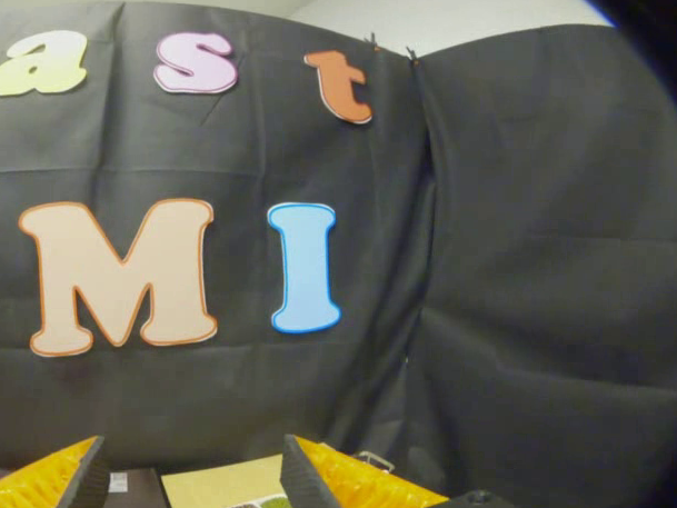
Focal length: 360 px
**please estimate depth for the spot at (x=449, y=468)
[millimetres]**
849 mm

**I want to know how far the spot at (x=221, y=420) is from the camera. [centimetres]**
66.0 cm

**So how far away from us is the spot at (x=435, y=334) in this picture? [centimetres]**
98.2 cm

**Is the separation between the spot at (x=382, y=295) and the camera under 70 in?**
yes

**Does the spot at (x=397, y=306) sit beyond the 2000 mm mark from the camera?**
no

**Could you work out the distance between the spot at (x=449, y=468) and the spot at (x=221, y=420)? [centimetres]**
68.9 cm

